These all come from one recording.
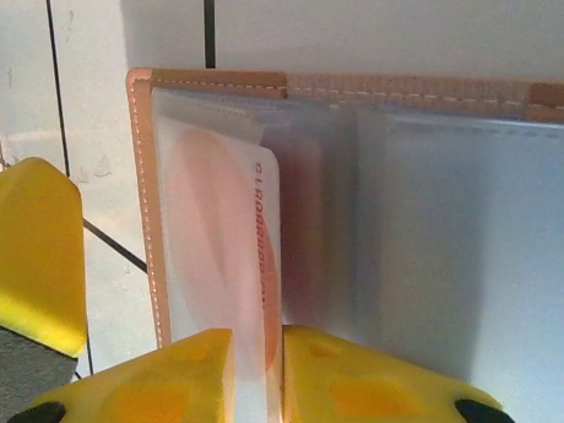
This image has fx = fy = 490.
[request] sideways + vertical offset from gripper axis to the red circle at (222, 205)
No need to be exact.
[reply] For a straight-on approach to the red circle at (222, 205), shift the end effector 1 cm left and 2 cm up.
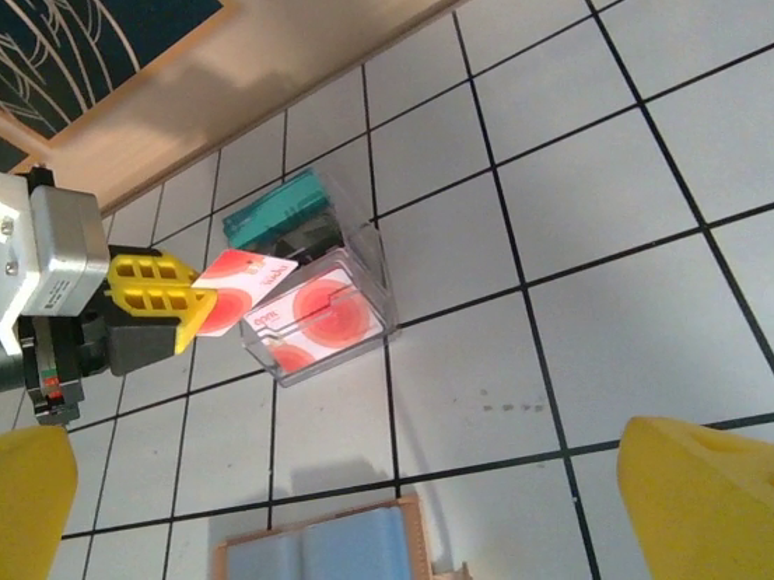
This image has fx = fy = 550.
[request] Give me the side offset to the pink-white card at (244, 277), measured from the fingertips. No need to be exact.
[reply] I need to move sideways to line up with the pink-white card at (244, 277), and the move is 5 cm left.
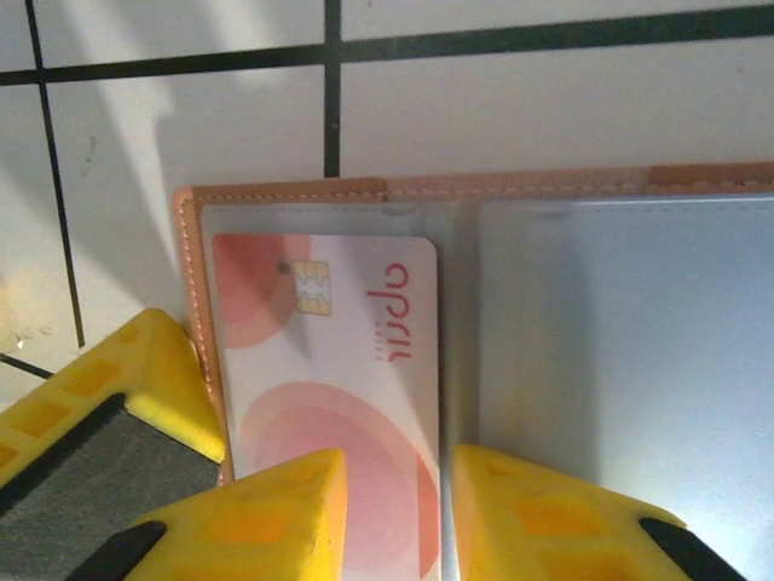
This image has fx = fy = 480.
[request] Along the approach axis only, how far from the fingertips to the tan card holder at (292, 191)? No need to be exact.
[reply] For the fingertips to be even with the tan card holder at (292, 191), the arm must advance 3 cm.
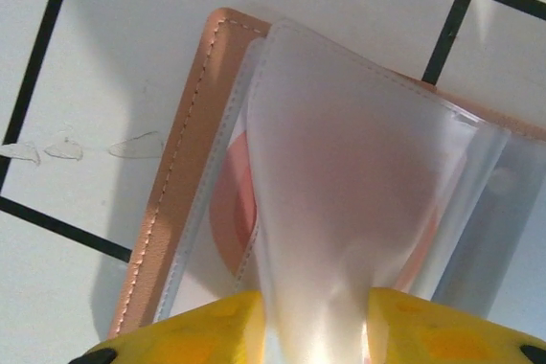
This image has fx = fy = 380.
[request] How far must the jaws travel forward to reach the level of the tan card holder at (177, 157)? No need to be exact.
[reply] Along where the gripper points, the separation between its tips and the tan card holder at (177, 157) is 2 cm.
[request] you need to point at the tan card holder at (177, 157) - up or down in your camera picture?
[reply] In my own camera frame, to point at the tan card holder at (177, 157) I have to go up.
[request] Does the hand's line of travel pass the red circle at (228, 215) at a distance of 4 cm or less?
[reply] Yep.
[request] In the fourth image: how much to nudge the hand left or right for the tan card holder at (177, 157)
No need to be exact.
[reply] Measured sideways from the fingers, the position of the tan card holder at (177, 157) is 4 cm left.
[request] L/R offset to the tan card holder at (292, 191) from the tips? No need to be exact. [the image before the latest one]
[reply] The left/right displacement of the tan card holder at (292, 191) relative to the tool tip is 2 cm left.
